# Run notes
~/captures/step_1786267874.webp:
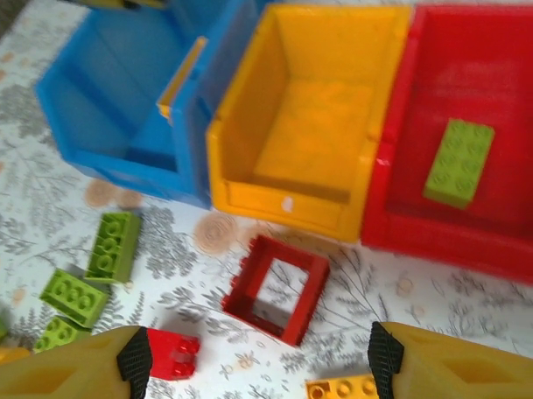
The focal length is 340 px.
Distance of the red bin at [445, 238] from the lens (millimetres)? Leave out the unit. 217
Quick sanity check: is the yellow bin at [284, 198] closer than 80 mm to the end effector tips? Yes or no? no
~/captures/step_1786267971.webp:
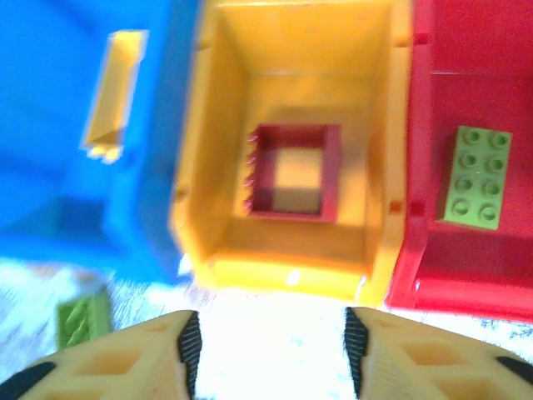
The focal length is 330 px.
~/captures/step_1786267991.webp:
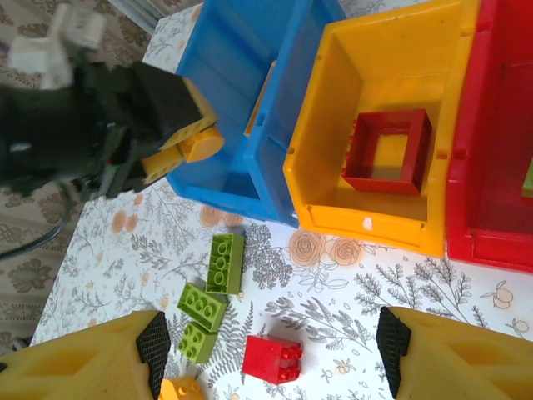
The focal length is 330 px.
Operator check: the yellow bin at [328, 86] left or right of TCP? right
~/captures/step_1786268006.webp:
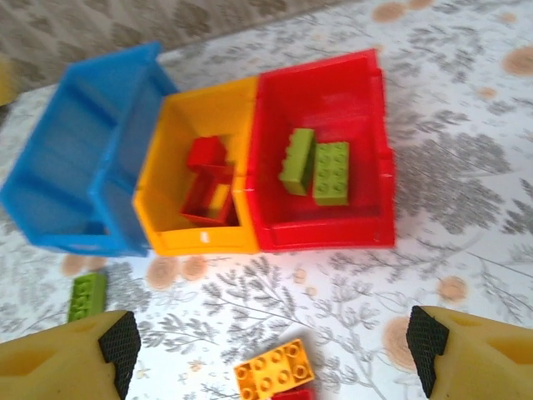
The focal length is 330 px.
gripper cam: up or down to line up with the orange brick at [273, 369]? down
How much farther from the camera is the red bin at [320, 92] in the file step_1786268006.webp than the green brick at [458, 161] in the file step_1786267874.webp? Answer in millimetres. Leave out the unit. 92
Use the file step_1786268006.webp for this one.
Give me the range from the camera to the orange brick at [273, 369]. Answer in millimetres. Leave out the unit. 264
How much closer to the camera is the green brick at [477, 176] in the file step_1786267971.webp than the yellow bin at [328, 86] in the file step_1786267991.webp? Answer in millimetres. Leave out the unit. 81
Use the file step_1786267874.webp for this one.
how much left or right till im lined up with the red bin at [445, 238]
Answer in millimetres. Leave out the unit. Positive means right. 121
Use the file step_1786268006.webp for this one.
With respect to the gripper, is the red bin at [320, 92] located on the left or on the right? right
